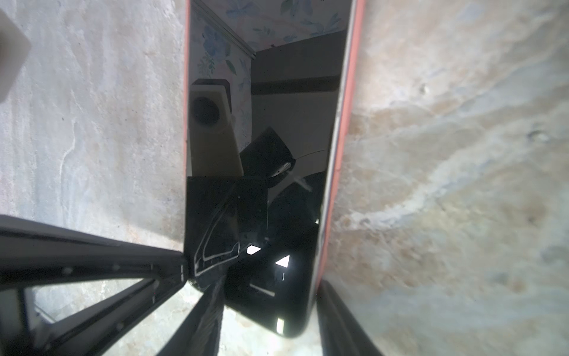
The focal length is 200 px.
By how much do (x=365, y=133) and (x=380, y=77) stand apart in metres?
0.019

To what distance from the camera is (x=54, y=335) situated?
84mm

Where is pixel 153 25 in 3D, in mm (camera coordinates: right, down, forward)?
(-64, -79, 110)

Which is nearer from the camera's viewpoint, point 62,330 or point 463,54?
point 463,54

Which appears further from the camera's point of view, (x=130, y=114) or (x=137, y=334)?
(x=137, y=334)

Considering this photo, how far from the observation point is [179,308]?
143 mm

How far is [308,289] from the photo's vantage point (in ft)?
0.292

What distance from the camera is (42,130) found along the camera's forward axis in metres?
0.181

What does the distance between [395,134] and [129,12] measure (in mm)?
154

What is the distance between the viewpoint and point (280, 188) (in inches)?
3.58

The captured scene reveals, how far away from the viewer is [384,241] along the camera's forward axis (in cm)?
8.1

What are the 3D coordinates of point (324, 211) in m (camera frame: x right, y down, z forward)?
(0.023, 0.013, 0.085)

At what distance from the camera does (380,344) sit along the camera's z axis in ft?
0.292

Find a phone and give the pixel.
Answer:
(267,129)

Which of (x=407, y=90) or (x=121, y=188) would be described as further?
(x=121, y=188)

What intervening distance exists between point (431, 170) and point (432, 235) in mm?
23

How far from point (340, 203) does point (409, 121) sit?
3.8 centimetres

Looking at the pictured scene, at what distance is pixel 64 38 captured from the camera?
0.144 meters
